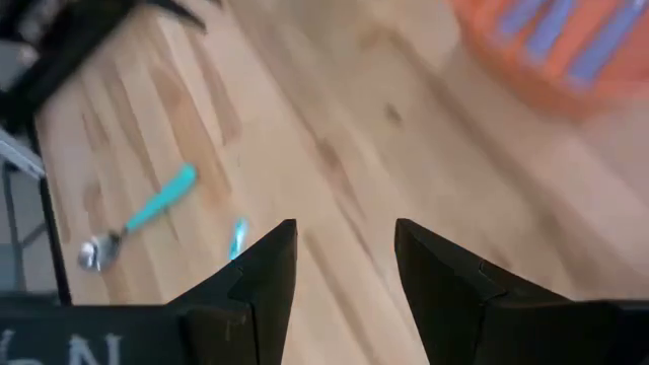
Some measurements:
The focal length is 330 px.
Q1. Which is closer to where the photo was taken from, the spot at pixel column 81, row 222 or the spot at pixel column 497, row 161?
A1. the spot at pixel column 497, row 161

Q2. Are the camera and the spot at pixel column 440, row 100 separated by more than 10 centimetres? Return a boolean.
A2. true

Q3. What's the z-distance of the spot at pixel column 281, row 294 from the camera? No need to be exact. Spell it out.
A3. eight centimetres

